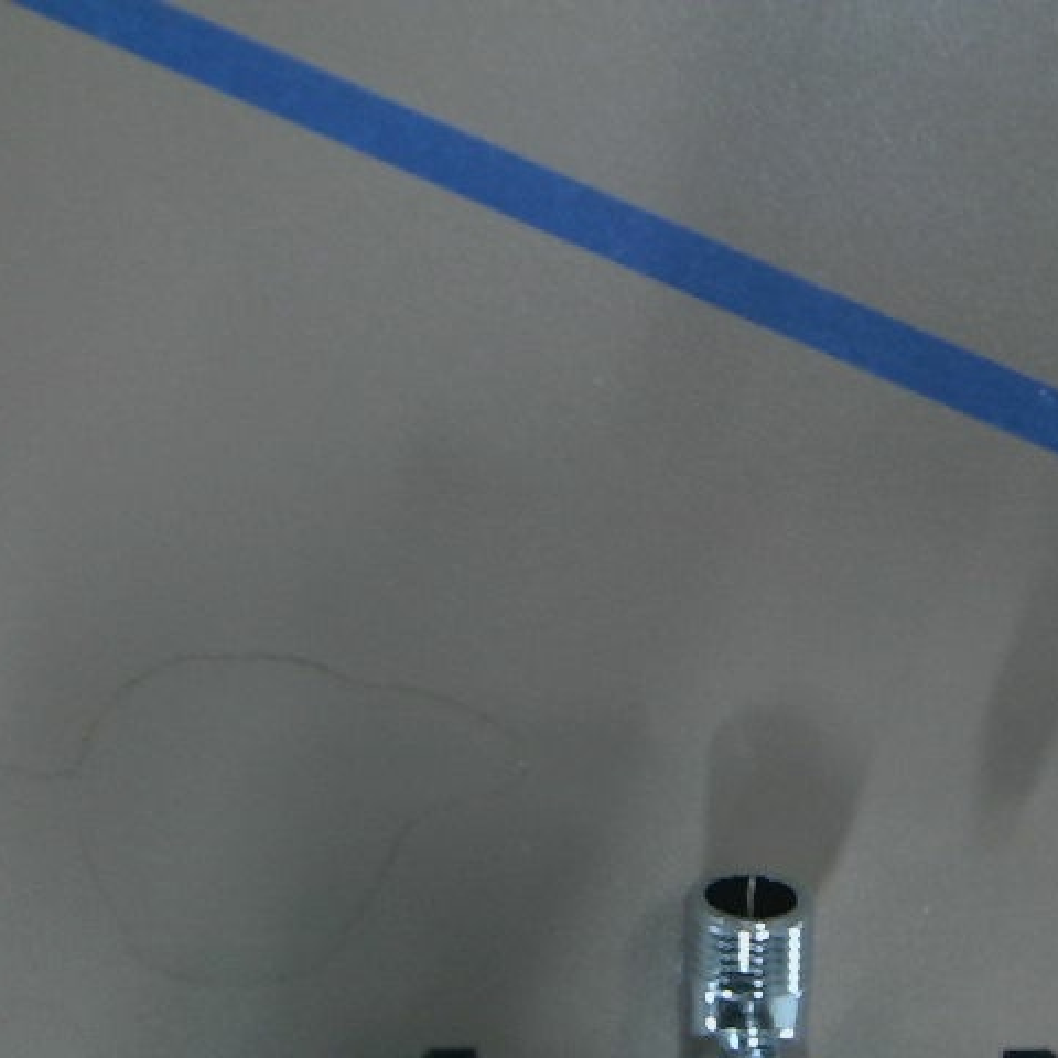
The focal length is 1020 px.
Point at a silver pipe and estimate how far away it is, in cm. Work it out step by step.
Pixel: (754, 959)
Edge pixels: (684, 966), (807, 966)
Apparent span = 807 - 684 = 123 px
True span: about 1.9 cm
Distance = focal length * true span / apparent span = 1020 * 1.9 / 123 = 15.8 cm
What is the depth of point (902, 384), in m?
0.18
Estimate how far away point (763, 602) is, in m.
0.18
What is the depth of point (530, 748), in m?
0.19
